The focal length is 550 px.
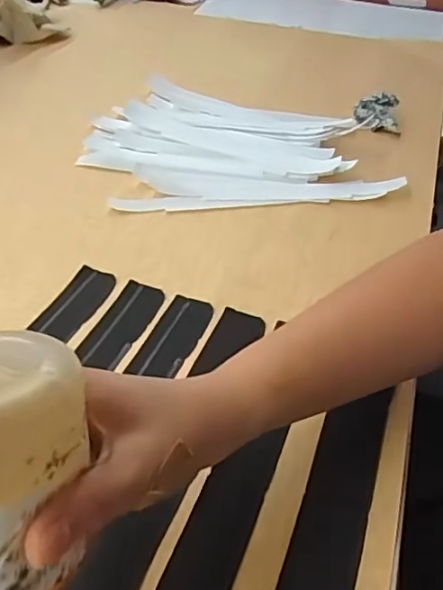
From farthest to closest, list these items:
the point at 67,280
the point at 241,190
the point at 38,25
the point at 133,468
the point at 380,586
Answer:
1. the point at 38,25
2. the point at 241,190
3. the point at 67,280
4. the point at 380,586
5. the point at 133,468

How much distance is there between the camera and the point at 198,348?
1.344ft

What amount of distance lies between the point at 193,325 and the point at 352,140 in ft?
1.028

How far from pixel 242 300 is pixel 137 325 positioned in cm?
8.5

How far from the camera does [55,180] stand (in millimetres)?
565

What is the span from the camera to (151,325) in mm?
430

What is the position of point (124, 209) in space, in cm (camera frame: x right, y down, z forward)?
(-9.4, -8.5, 53.2)

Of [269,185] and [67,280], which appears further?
[269,185]

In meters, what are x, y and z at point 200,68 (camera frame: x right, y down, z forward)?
(-0.036, -0.379, 0.882)

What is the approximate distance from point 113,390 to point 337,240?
304 millimetres

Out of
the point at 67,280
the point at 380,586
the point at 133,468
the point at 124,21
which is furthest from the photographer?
the point at 124,21

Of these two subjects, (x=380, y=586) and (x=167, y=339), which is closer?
(x=380, y=586)

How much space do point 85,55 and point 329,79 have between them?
0.392 m

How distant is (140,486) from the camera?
0.734 feet

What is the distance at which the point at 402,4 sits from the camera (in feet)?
3.221

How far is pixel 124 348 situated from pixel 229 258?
0.407ft

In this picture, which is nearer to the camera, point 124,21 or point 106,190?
point 106,190

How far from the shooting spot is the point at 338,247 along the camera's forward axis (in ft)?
1.606

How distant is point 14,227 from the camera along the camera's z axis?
510 millimetres

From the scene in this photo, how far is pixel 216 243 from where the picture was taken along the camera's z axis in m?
0.496

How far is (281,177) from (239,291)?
167mm

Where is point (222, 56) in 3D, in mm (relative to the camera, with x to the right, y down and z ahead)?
(2, -393, 865)

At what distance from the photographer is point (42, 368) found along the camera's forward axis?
0.202 m
